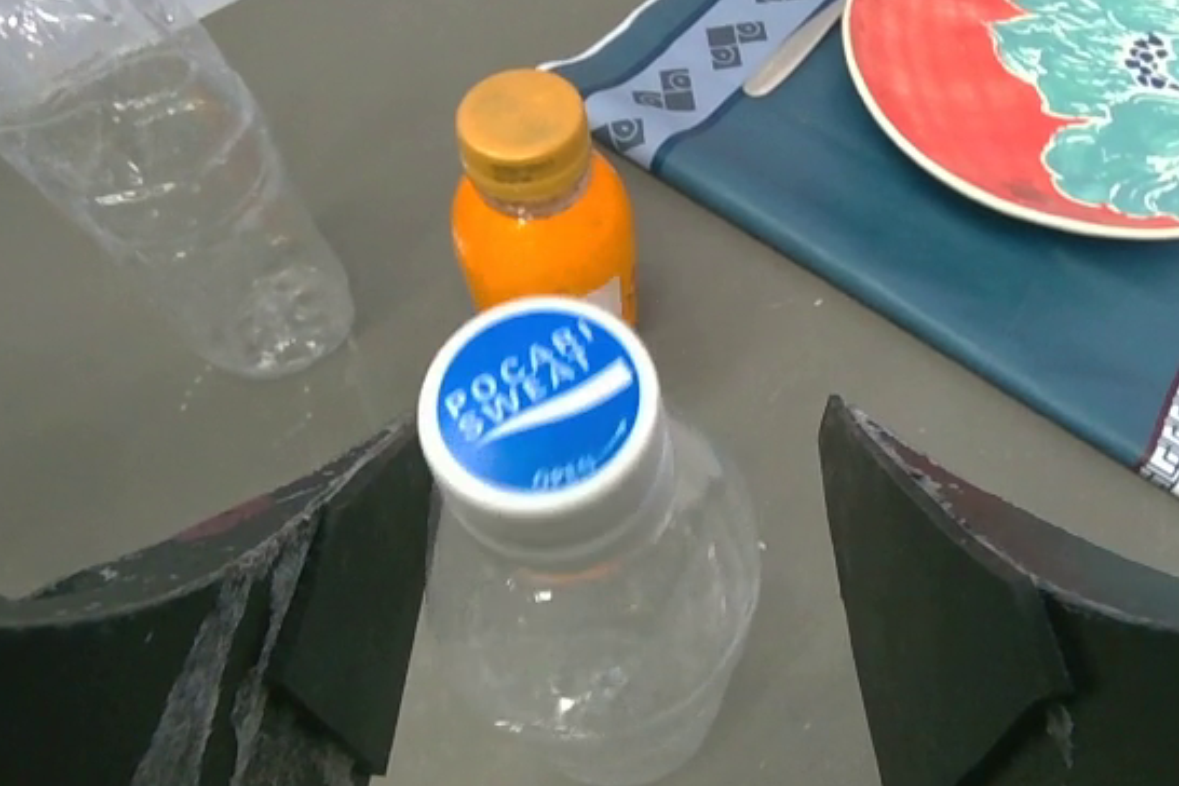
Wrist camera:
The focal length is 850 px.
Q1. A helper must lay a rope straight from the camera to one object. Which requires the shortest rope, the cap @ x=538, y=411 or the bottle @ x=102, y=87?
A1. the cap

Q2. In a horizontally mirrored copy of this shot, the bottle @ x=102, y=87 sits on which side of the cap @ x=538, y=411, right or left?
A2. right

Q3. If both were the same real size, which would look smaller in the photo: the bottle @ x=102, y=87 or the cap @ x=538, y=411?
A3. the bottle

Q4. To push the cap @ x=538, y=411 away from the bottle @ x=102, y=87, which side of the cap @ x=538, y=411 does my hand go on, right or left, from the camera's view?
A4. left

Q5. Suppose two copies of the red-and-teal plate @ x=1085, y=76 slid sideways at the same speed in opposite directions. Which way, left or right, is the one that exits the photo first going?
A5. right

